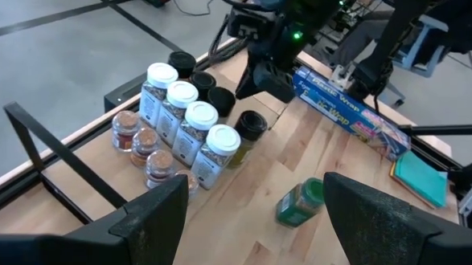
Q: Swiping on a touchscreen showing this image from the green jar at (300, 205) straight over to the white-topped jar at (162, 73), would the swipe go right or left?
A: Left
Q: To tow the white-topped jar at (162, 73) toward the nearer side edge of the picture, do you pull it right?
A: No
